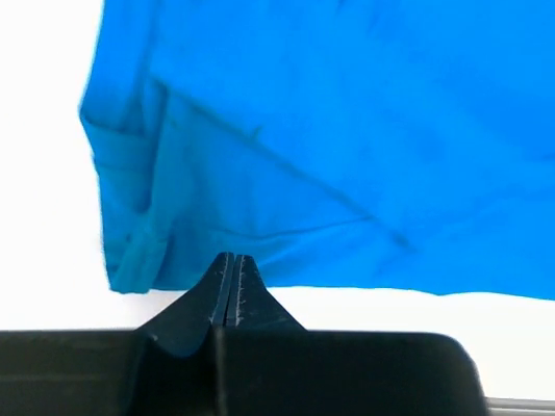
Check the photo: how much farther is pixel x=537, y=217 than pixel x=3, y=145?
58 mm.
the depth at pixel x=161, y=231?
200 mm.
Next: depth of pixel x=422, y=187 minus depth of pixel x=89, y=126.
37 mm.
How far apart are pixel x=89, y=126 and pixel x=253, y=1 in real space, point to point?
87 mm.
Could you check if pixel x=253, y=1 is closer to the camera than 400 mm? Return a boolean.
True
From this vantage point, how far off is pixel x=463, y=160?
208 mm.
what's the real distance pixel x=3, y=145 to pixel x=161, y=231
80 mm.
